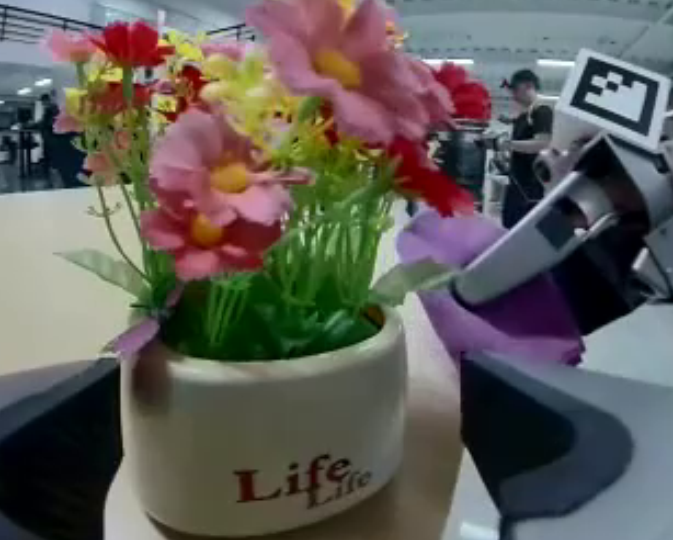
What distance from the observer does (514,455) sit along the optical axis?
0.277 feet

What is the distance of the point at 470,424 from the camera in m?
0.106

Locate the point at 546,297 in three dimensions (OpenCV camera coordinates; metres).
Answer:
(0.117, 0.019, 0.175)

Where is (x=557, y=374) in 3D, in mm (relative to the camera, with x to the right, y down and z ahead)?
(60, 30, 83)

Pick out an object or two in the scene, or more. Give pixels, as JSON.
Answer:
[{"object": "cream flower pot", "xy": [268, 433]}]

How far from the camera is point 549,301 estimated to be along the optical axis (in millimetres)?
174

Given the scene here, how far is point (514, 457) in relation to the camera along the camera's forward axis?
84 mm

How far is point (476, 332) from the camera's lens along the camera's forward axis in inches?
7.05

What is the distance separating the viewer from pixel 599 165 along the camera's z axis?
153 mm

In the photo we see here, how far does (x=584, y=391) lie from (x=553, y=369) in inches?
0.59

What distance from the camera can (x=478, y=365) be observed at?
0.325 ft

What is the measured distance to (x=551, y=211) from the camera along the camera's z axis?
0.162 meters
